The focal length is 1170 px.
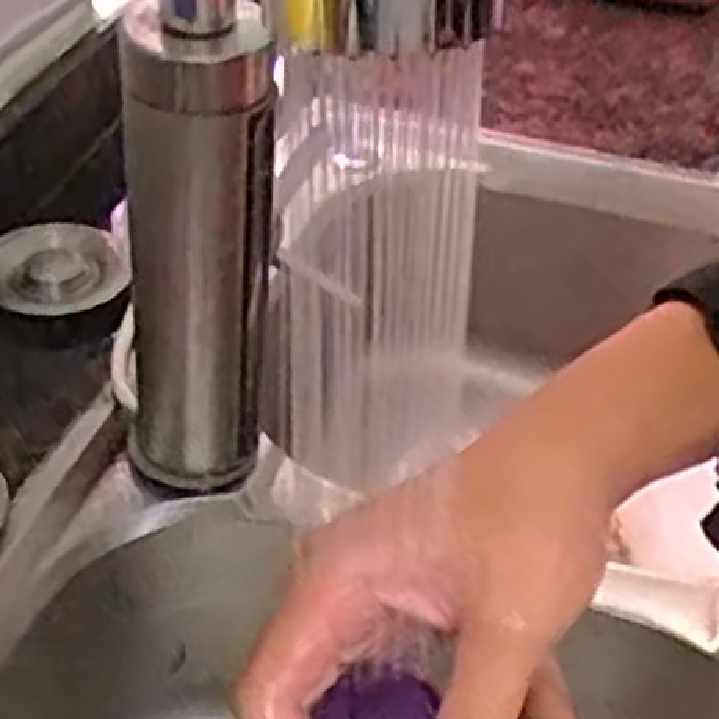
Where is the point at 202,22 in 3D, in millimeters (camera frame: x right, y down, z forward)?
(-57, -119, 434)

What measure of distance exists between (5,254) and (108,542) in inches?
8.31

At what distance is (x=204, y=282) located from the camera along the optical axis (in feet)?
1.637

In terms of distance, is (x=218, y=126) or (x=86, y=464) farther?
(x=86, y=464)

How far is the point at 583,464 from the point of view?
37.2 cm

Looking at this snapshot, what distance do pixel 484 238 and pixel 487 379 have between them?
118 millimetres

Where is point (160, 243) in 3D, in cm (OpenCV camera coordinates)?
(-8.2, -4.7, 48.9)

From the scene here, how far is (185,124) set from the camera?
43.8 cm

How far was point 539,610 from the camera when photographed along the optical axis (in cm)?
34.3

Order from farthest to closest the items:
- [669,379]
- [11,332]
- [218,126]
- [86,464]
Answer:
[11,332] > [86,464] > [218,126] > [669,379]

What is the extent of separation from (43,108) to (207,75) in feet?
1.072

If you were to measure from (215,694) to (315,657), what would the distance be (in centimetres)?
31.8

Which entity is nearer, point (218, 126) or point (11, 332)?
point (218, 126)

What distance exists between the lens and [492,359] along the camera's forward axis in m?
0.933

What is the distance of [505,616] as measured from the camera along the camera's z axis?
33.8cm

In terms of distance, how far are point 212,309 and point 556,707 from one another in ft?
0.746

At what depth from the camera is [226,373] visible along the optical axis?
0.532 metres

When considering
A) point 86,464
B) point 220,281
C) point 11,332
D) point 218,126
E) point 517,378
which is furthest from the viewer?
point 517,378

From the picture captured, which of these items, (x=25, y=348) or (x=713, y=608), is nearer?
(x=713, y=608)

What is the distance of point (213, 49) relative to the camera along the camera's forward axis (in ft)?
1.398

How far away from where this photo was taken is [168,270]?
498 millimetres

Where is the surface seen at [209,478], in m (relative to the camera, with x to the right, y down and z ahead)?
(-0.072, 0.057, 0.556)

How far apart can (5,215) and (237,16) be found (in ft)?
1.016
